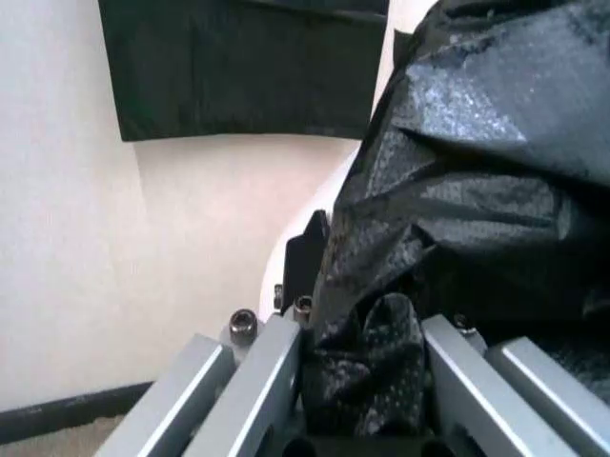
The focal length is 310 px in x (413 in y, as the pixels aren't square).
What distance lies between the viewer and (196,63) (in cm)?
33.7

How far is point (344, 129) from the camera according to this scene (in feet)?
1.397

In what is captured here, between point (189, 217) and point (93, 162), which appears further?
point (189, 217)

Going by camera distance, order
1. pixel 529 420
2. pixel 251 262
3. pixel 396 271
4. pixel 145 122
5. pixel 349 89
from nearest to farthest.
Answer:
pixel 529 420 → pixel 396 271 → pixel 145 122 → pixel 349 89 → pixel 251 262

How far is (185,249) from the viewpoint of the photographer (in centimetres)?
46.6

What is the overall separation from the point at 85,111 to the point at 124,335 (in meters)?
0.278

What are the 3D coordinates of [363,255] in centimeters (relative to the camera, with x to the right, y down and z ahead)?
(1.6, 0.5, 8.5)

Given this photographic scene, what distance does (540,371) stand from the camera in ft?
0.232

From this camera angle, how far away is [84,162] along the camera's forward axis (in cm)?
37.3

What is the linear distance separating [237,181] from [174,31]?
16.6 centimetres

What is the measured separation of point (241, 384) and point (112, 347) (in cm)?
54.0

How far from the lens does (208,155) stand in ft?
1.357

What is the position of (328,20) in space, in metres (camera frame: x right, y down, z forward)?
(0.028, -0.183, 0.360)

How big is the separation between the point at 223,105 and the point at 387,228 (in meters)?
0.326

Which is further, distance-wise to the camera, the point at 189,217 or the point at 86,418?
the point at 86,418

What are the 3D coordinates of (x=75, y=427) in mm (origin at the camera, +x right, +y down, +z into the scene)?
(-405, 264, 540)

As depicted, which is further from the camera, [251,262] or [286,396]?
[251,262]

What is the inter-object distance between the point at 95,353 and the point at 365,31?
0.547 metres

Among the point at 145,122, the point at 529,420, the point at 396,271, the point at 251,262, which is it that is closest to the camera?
the point at 529,420

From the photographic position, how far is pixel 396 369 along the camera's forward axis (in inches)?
3.04

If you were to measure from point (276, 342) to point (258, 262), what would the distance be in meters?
0.439

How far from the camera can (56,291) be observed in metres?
0.435

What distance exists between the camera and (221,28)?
0.330 meters
